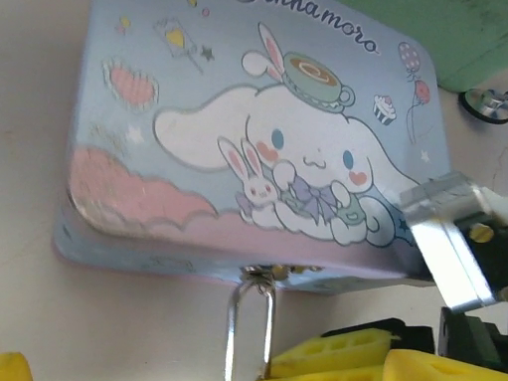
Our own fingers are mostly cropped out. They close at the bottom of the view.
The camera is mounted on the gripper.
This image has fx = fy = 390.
In the wrist view, the vertical jog that puts the tool tip in line with the tin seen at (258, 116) is 46 mm up.
The lateral move that lines the hand up with the tin is 20 mm to the right.
Moving straight along its axis, the tool tip reaches the level of the tin after 78 mm.
